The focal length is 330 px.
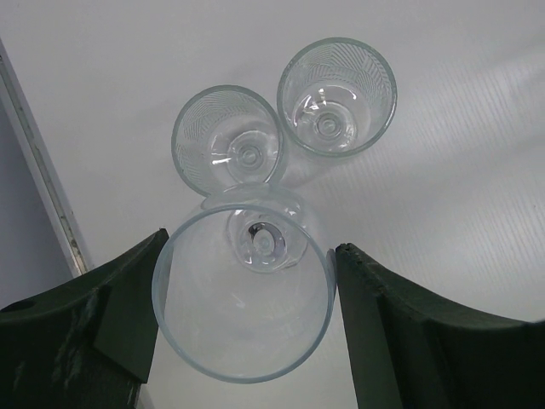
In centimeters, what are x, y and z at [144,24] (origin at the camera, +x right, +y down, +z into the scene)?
(-12.3, -17.3, 31.0)

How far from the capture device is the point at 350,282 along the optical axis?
0.383ft

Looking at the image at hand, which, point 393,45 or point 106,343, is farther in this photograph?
point 393,45

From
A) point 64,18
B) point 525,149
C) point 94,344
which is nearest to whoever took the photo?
point 94,344

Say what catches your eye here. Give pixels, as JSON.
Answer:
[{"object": "upright wine glass", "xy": [243, 328]}]

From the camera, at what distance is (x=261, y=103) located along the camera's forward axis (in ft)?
0.63

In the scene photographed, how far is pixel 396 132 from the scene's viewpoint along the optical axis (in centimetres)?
29.5

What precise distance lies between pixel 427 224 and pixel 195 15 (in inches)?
11.22

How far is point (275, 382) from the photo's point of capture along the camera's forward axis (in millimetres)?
319

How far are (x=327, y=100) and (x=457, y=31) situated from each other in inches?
6.67

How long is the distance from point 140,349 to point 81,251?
0.29m

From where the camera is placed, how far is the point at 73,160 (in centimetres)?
32.5

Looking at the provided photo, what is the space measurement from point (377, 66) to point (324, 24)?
137 millimetres

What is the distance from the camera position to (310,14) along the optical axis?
296 millimetres

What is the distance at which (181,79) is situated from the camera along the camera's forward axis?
310 millimetres

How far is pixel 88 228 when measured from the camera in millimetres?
328

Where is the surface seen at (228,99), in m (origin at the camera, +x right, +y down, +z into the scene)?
(-0.027, -0.065, 0.198)
